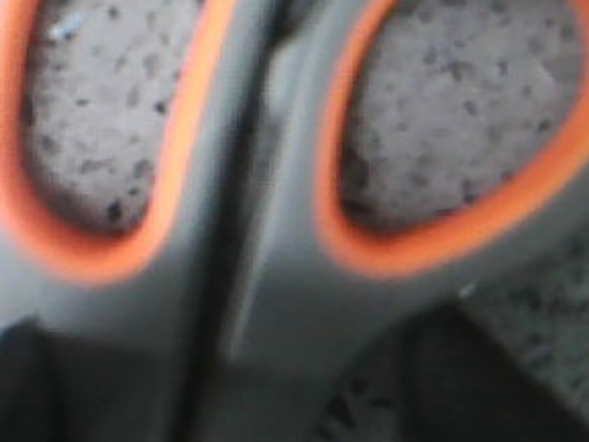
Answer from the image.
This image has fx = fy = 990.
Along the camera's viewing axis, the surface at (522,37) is 121 millimetres out.
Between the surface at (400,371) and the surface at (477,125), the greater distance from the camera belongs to the surface at (477,125).
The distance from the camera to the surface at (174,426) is 120 millimetres.
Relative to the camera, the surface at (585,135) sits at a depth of 118 millimetres.
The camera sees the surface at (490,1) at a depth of 120 millimetres.
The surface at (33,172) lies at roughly 120 millimetres from the camera.
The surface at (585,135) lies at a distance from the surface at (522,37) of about 14 millimetres.
